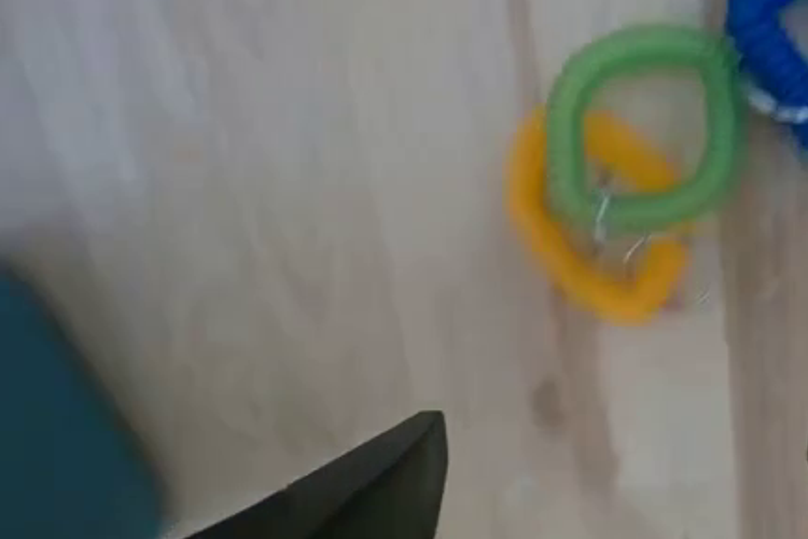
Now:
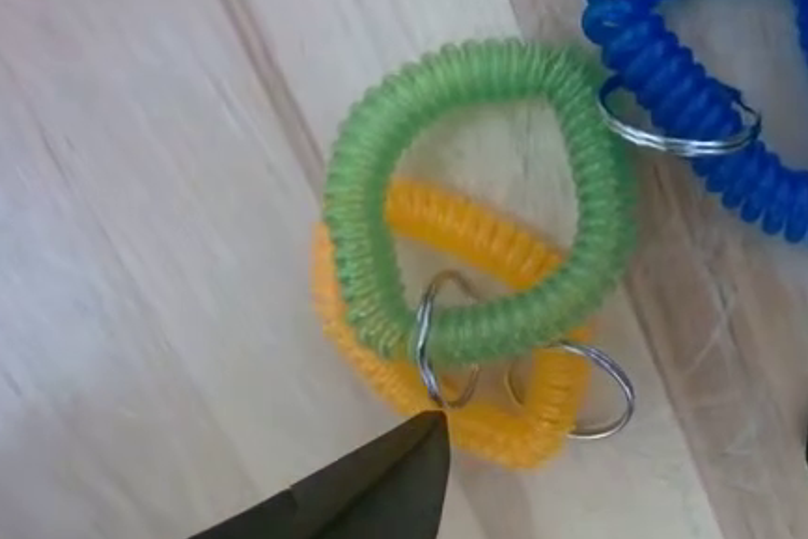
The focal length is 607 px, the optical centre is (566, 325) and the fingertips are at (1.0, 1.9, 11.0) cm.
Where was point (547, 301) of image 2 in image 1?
[678, 199]
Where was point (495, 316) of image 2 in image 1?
[645, 204]
